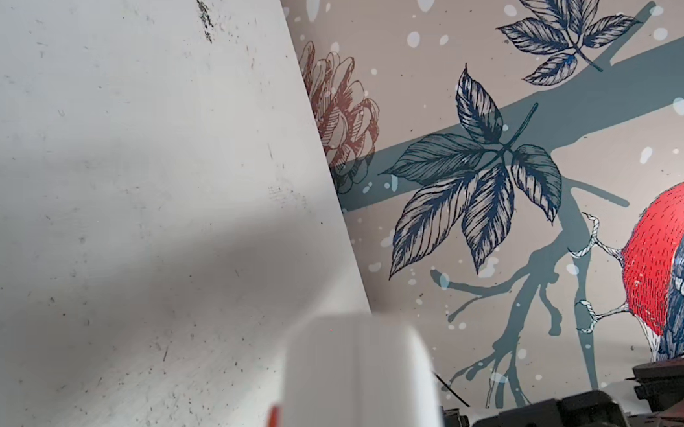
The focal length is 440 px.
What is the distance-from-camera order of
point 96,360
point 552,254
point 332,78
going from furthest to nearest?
point 332,78, point 552,254, point 96,360

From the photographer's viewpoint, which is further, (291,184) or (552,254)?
(552,254)

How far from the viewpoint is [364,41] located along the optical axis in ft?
2.592

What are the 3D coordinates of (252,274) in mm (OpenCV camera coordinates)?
(-94, 60, 452)

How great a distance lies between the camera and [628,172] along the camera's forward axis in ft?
2.283

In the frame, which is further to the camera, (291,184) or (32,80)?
(291,184)

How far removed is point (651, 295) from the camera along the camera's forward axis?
0.718 meters

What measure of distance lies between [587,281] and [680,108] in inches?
11.03

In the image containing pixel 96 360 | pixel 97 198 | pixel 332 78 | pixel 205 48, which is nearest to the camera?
pixel 96 360

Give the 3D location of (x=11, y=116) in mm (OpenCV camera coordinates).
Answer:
(-191, -52, 252)

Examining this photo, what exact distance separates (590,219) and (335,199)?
0.423 meters

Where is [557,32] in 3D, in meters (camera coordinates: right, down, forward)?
(0.336, -0.264, 0.697)

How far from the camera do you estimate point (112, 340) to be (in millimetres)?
275

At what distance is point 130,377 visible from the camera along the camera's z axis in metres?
0.279

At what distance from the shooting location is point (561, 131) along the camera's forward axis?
2.347ft

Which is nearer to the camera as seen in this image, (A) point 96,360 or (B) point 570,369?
(A) point 96,360

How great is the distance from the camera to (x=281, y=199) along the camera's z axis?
563mm

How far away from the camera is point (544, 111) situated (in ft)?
2.359

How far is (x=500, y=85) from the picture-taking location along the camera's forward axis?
73.3 cm

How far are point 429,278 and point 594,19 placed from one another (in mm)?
469

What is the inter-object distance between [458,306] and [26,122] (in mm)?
718

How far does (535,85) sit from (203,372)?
643 millimetres

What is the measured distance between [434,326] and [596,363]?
28.0 centimetres
